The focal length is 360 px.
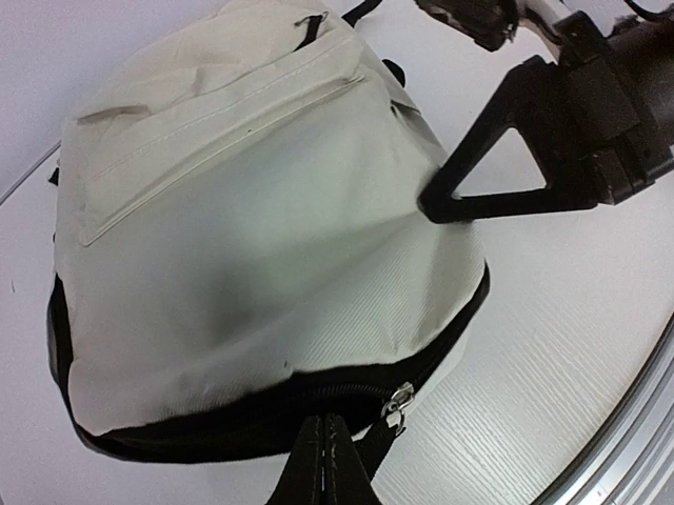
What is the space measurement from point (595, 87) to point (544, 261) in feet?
0.743

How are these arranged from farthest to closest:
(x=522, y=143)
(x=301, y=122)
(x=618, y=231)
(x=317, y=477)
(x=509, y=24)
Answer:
(x=522, y=143) > (x=618, y=231) > (x=301, y=122) > (x=509, y=24) > (x=317, y=477)

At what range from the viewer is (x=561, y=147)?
11.9 cm

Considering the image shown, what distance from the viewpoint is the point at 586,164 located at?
0.111 m

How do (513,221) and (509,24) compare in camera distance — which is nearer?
(509,24)

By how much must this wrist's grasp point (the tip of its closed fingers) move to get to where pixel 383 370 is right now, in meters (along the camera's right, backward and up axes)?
(0.021, -0.034, 0.005)

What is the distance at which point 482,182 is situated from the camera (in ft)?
1.060

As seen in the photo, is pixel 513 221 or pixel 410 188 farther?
pixel 513 221

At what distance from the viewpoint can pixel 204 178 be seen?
0.211 meters

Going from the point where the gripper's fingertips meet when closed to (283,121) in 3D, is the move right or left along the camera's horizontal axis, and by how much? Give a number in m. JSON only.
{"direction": "left", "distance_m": 0.028}

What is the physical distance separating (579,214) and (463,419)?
0.742 ft

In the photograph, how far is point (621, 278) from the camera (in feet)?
0.861

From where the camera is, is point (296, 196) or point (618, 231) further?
point (618, 231)

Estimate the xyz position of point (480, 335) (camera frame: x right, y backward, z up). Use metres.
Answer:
(0.124, -0.268, -0.072)

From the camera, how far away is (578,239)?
0.285m

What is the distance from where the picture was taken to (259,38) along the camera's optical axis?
23.5cm

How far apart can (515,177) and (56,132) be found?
0.671 metres

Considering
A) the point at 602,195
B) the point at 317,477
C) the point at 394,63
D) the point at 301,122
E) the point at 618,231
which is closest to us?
the point at 317,477

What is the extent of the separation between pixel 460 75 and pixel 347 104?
0.261 meters

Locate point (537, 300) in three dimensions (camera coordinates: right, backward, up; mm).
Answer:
(180, -270, -47)

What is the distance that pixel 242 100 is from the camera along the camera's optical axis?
214 mm

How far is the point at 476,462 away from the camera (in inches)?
8.88

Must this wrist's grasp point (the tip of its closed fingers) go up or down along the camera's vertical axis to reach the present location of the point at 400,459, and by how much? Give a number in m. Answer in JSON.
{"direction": "down", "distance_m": 0.111}

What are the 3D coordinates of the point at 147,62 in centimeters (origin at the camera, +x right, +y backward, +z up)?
(-14.4, -23.7, 14.7)

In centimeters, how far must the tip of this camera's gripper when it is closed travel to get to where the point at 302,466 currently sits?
2.8

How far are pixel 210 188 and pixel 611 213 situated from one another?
37.3 centimetres

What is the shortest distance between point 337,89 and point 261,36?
0.260 feet
